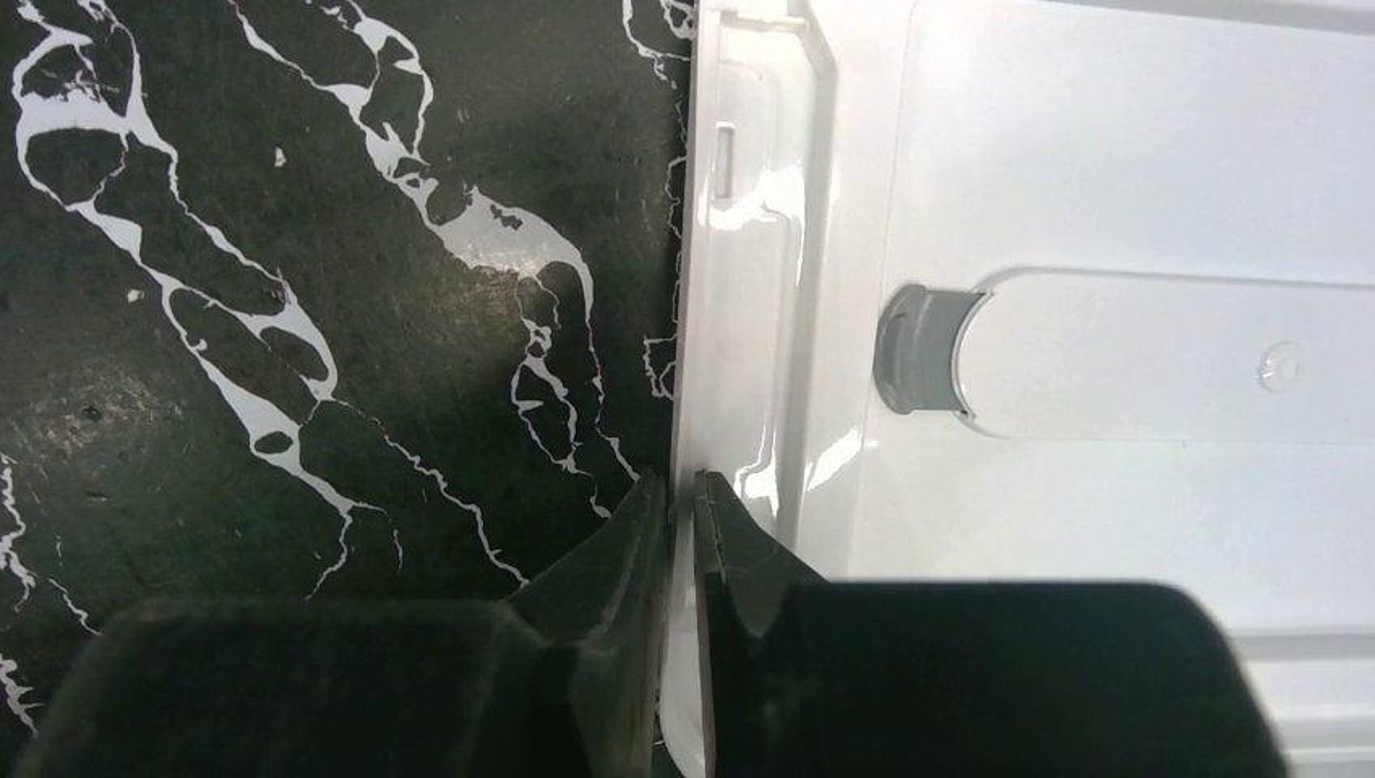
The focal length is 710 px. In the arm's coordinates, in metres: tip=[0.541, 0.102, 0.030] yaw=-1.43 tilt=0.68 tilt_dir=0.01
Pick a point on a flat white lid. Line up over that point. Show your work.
Flat white lid: at (1103, 324)
Going straight down, the gripper lands at: (651, 479)
Offset right in the picture ≈ 0.104 m
Offset up in the picture ≈ 0.031 m
Picture right, in the arm's axes = (cos(yaw), sin(yaw)) = (cos(-1.43), sin(-1.43)) = (0.140, -0.990)
Picture up, in the arm's axes = (-sin(yaw), cos(yaw)) = (0.990, 0.140)
Move = offset right × picture right + offset up × picture up = 0.104 × (0.140, -0.990) + 0.031 × (0.990, 0.140) = (0.045, -0.099) m
Target = tip + move = (0.541, 0.102) + (0.045, -0.099) = (0.586, 0.003) m
Length of the move = √(0.045² + (-0.099)²) = 0.109 m
Lined up before moving (within 0.02 m)? 0.109 ≥ 0.02, so no
